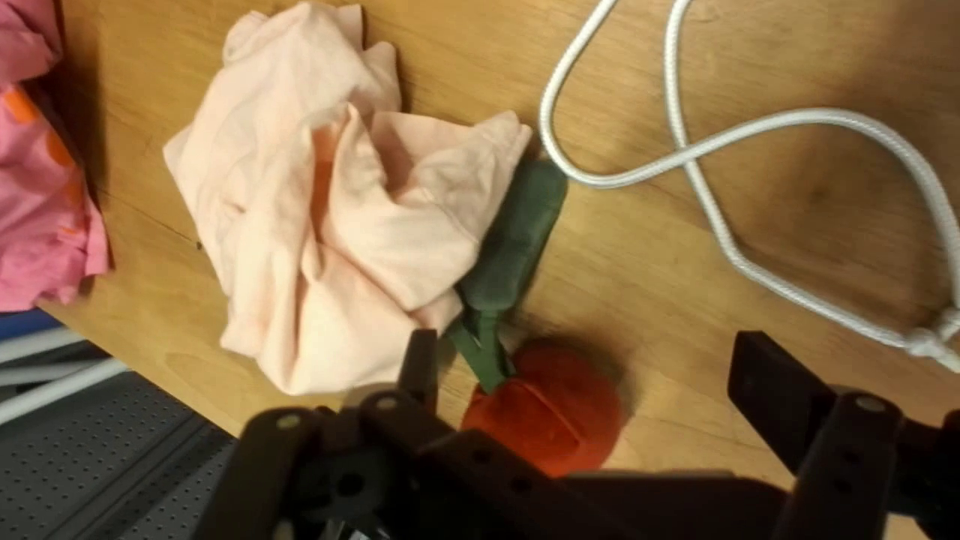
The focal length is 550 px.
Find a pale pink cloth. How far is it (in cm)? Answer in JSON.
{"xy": [341, 190], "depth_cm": 23.6}
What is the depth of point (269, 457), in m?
0.10
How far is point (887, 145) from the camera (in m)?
0.22
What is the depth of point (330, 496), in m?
0.11
